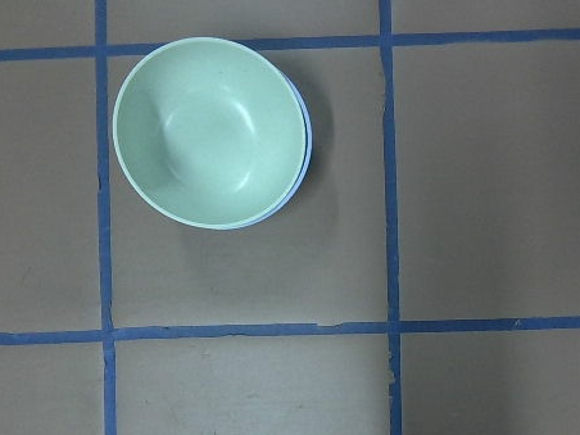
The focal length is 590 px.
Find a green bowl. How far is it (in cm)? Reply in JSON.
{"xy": [209, 126], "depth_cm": 49.3}
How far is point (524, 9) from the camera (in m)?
0.493
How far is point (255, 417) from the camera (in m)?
0.500
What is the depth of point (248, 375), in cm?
50.0
